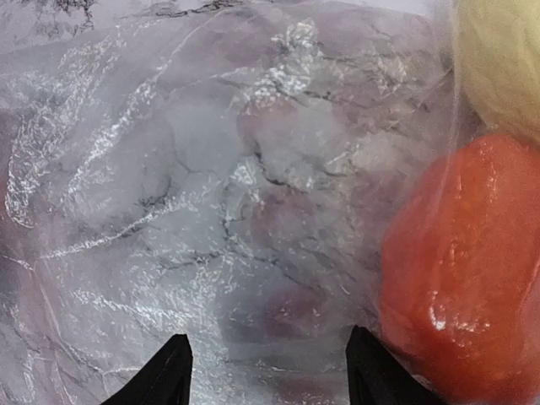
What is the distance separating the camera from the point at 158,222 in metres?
0.12

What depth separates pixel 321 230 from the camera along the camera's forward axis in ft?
0.36

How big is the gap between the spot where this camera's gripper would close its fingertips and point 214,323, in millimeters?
31

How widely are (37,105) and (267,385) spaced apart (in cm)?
21.4

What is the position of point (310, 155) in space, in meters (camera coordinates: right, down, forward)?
(0.019, -0.018, 0.114)

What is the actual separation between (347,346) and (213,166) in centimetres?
9.3

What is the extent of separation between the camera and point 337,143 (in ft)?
0.37

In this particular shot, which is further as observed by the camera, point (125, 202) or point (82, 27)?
point (82, 27)

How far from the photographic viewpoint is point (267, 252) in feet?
0.37

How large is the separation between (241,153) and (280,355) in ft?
0.28

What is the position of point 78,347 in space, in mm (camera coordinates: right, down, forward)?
(-104, 82, 125)

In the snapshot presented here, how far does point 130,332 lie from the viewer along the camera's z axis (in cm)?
12.1

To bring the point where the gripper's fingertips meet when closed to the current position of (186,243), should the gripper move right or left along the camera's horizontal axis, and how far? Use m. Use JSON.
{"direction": "left", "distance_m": 0.035}

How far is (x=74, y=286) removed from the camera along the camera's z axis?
0.13 m

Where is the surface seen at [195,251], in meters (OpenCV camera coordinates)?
(-0.029, 0.021, 0.119)

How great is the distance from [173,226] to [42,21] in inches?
8.64

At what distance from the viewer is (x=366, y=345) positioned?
0.08 m

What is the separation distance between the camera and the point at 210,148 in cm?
12.1

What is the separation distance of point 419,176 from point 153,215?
0.11 meters

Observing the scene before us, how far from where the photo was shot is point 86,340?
4.91 inches

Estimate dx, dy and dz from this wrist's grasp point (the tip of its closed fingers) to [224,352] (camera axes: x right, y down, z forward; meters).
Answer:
(-0.019, 0.014, 0.019)

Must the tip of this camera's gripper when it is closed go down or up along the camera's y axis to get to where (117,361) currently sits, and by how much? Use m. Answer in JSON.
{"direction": "down", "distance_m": 0.032}

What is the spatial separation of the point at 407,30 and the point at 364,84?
0.134 feet

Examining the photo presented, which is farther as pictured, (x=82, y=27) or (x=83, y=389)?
(x=82, y=27)
